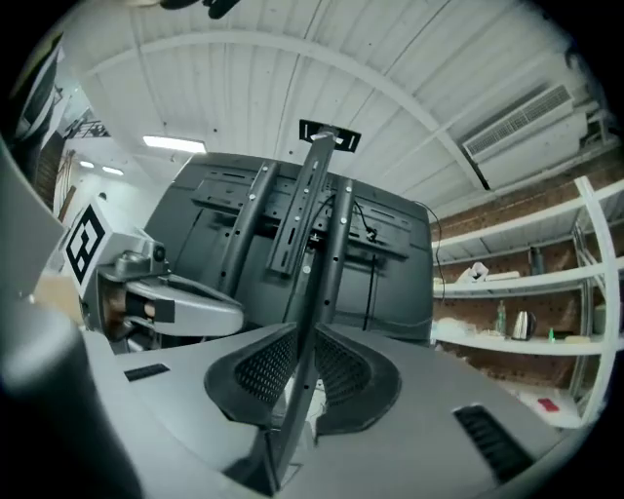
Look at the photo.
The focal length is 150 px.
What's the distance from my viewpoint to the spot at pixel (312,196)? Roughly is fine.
Roughly 40 cm from the viewpoint.
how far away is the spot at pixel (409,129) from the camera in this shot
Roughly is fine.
That's 117 cm.
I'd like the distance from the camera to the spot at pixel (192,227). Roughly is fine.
44 cm.
